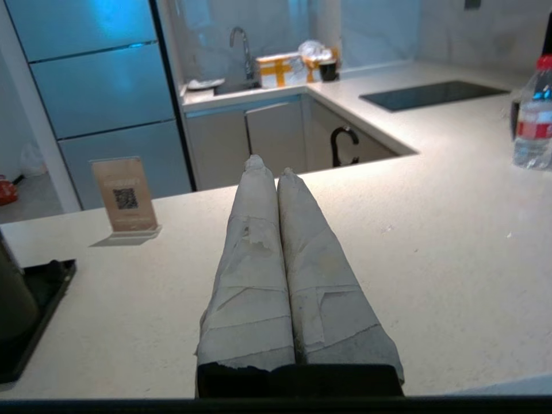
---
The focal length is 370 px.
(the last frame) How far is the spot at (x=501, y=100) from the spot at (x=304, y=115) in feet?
3.3
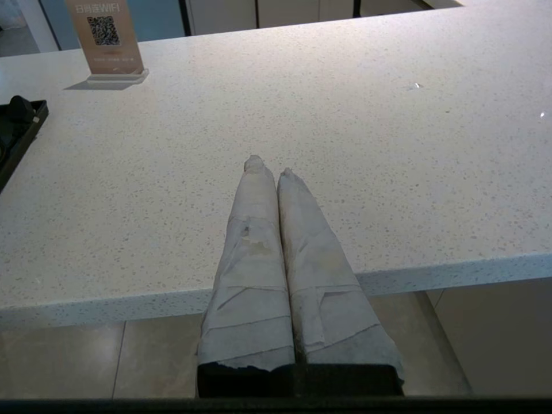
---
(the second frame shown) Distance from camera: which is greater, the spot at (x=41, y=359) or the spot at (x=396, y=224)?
spot at (x=41, y=359)
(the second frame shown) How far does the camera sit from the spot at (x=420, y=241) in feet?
1.1
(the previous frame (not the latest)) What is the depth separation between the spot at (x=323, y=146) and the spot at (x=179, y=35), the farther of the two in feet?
1.2
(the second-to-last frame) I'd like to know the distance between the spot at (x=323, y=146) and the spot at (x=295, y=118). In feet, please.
0.9
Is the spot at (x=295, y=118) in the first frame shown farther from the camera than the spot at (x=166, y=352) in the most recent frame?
yes
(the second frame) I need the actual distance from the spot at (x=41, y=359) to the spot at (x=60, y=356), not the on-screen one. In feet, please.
0.2
